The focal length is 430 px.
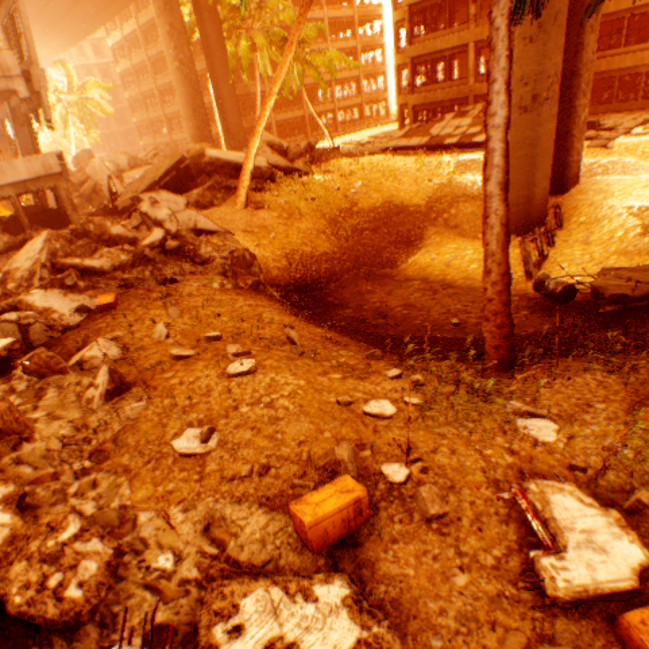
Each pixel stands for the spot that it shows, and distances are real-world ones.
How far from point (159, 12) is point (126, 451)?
32.8m

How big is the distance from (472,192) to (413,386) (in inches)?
639

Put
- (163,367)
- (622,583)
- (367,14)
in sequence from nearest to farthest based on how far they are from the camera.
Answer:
1. (622,583)
2. (163,367)
3. (367,14)

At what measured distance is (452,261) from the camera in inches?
650

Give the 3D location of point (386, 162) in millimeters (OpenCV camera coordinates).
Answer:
(3258, -8609, 24097)

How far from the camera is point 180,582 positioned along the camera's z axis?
391 centimetres

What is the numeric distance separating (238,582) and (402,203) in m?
18.8

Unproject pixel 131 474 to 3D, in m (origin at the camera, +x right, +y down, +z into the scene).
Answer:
(-2.45, 1.90, 5.22)

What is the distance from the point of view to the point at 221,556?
160 inches

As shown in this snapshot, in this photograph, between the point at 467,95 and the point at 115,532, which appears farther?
the point at 467,95

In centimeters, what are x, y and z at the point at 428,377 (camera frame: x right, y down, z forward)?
(167, 88, 710)

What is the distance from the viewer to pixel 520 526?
423cm

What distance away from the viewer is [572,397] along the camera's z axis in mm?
6087

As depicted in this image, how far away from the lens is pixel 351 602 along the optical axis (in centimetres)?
331

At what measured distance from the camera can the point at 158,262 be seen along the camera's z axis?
38.7 feet

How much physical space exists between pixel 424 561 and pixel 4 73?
60.0 ft

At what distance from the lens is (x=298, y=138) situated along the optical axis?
171ft

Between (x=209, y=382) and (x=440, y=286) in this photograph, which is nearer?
(x=209, y=382)

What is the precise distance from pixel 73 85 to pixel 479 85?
1459 inches

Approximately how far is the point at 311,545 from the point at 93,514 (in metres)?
2.66

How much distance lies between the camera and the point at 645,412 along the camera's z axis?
562cm

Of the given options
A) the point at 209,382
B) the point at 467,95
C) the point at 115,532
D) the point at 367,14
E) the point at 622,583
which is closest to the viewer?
the point at 622,583

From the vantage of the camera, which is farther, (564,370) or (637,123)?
(637,123)
